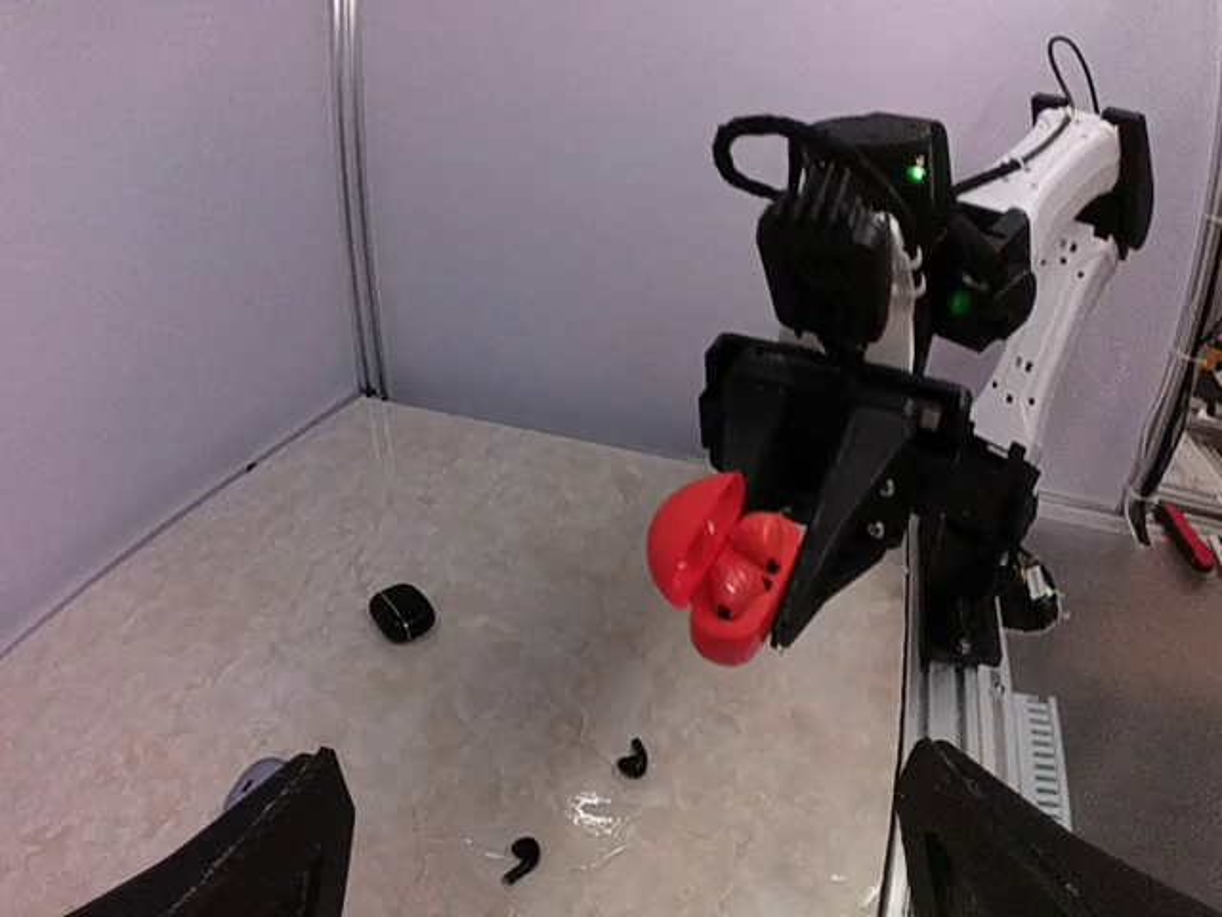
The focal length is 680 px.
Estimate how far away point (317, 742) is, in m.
0.401
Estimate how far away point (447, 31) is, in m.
0.680
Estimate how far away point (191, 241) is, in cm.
60.4
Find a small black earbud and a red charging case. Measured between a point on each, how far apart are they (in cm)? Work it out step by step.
Small black earbud: pixel (527, 851), depth ≈ 34.1 cm
Red charging case: pixel (718, 562), depth ≈ 18.1 cm
Difference in the image plane ≈ 21.1 cm
Depth difference = 34.1 − 18.1 = 16.0 cm
Straight-line distance = √(difference in the image plane² + depth difference²) = √(21.1² + 16.0²) = 26.5 cm
